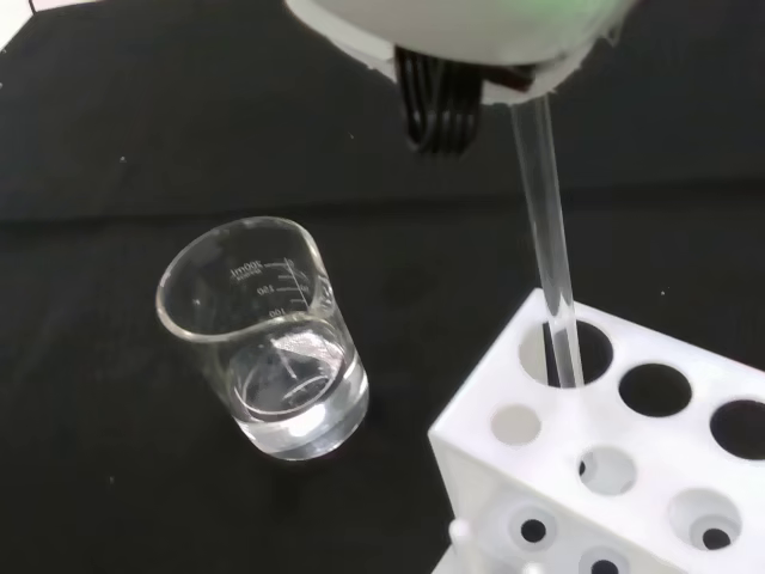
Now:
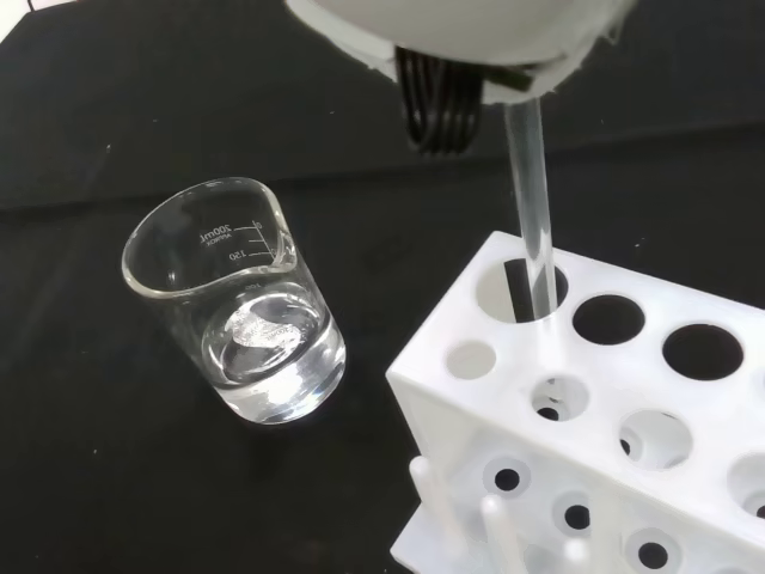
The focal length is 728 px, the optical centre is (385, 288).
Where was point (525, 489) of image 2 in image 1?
[552, 542]
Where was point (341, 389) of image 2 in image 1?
[364, 426]
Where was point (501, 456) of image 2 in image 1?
[527, 506]
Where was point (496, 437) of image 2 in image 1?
[540, 505]
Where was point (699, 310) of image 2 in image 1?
[746, 385]
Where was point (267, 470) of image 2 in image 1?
[288, 508]
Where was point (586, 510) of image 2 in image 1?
[614, 567]
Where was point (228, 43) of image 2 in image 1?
[245, 56]
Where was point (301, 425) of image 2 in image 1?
[324, 462]
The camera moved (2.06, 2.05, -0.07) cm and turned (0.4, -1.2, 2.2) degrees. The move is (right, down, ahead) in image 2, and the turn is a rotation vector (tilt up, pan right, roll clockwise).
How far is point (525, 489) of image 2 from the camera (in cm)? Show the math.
In image 1: (552, 542)
Lens distortion: small
With the camera's turn undone = (552, 542) rotated by (-0.4, 1.2, -2.2) degrees = (578, 542)
Disparity in x = 578 - 525 = 53 px
Pixels from centre = 578 - 385 = 193 px
Depth = (focal length * move right - pixels from centre * move ahead) / disparity = (728 * 2.06 - 193 * (-0.07)) / 53 = (1499.68 - (-13.51)) / 53 = 1513.19 / 53 = 28.6 cm
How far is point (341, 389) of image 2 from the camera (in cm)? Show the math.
In image 1: (364, 426)
Lens distortion: small
With the camera's turn undone = (364, 426) rotated by (-0.4, 1.2, -2.2) degrees = (385, 432)
Disparity in x = 385 - 341 = 44 px
Pixels from centre = 385 - 385 = 0 px
Depth = (focal length * move right - pixels from centre * move ahead) / disparity = (728 * 2.06 - 0 * (-0.07)) / 44 = (1499.68 - 0) / 44 = 1499.68 / 44 = 34.1 cm
